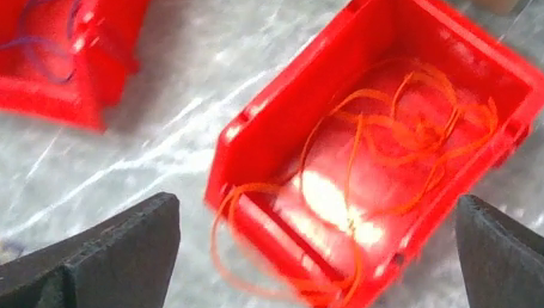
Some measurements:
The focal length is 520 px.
Pixel column 291, row 164 has a depth from the camera of 0.355 m.
Seen from the camera, of pixel column 385, row 192 and pixel column 515, row 84 the further one is pixel column 385, row 192.
In this photo, of pixel column 171, row 24 and pixel column 93, row 68, the more distant one is pixel column 171, row 24.
Looking through the camera, pixel column 264, row 266 is about 0.348 m away.
From the lens, pixel column 257, row 122 is about 0.292 m away.
As the crow flies, pixel column 171, row 24 to pixel column 264, row 266 is 0.200 m.
Going straight from pixel column 385, row 192 to pixel column 93, row 68 covers 0.206 m.
